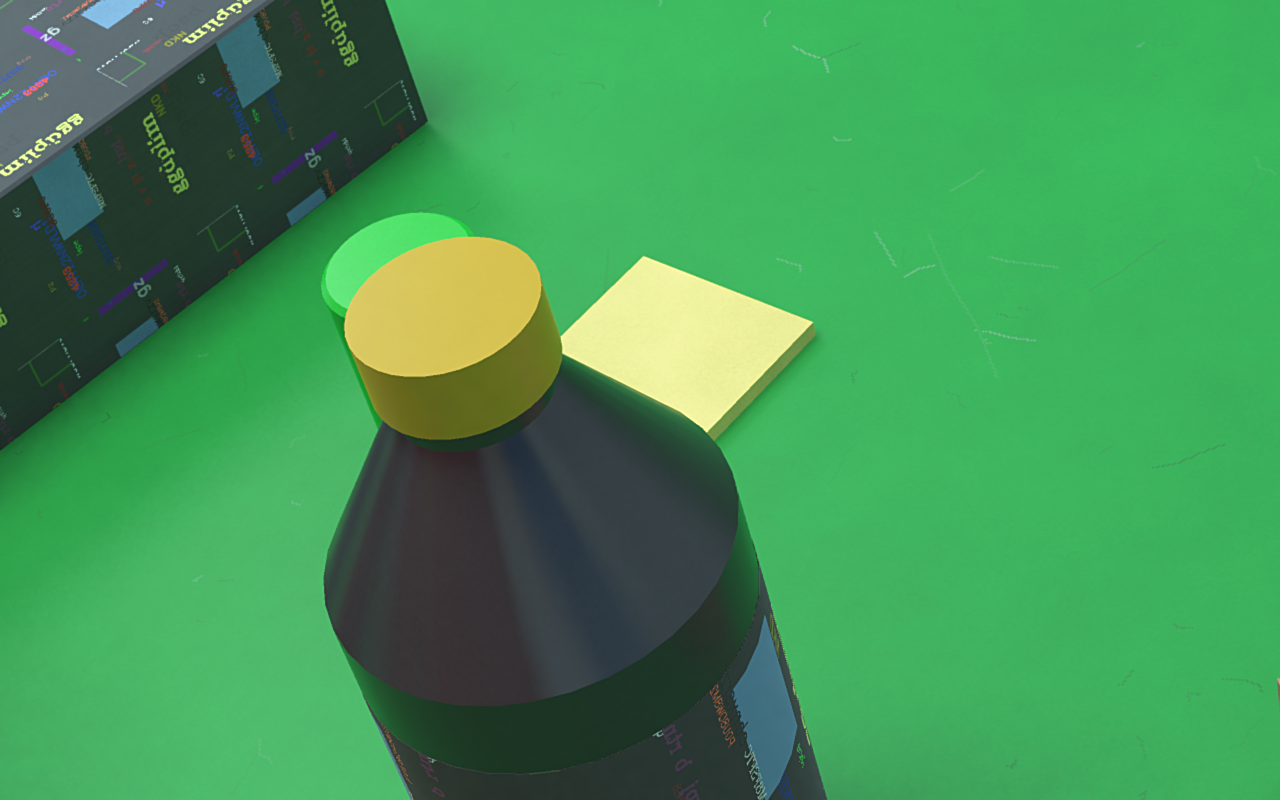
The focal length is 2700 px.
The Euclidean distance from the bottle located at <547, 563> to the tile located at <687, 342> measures 0.23 m.
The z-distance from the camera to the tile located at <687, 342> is 0.63 m.
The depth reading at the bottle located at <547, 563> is 0.40 m.
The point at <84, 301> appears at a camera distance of 0.66 m.
